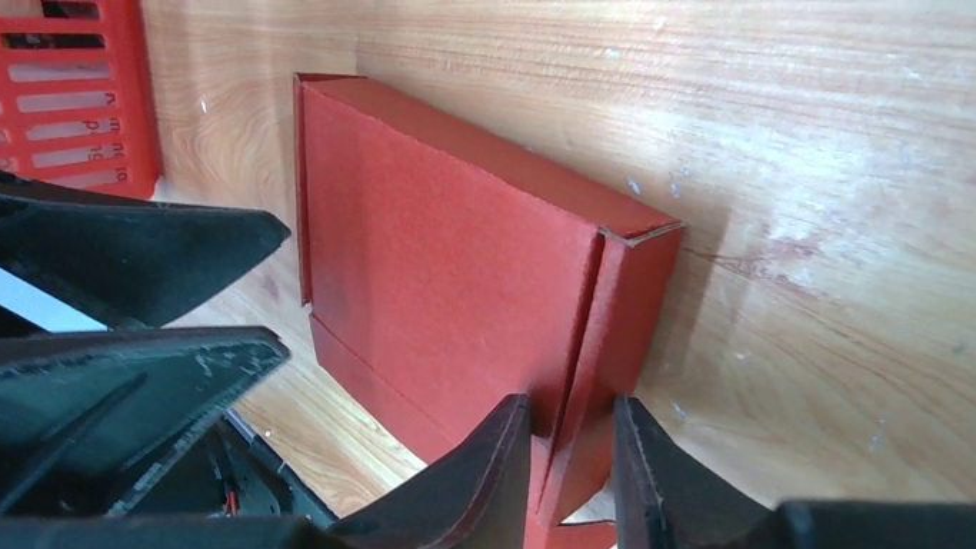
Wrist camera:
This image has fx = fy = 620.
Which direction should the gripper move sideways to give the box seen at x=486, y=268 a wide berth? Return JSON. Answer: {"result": "right"}
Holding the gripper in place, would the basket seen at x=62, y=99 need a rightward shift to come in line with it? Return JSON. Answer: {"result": true}
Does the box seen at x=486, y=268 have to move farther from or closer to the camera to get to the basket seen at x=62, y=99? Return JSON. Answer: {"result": "farther"}
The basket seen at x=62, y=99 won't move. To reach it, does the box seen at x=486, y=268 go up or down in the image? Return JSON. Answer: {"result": "up"}
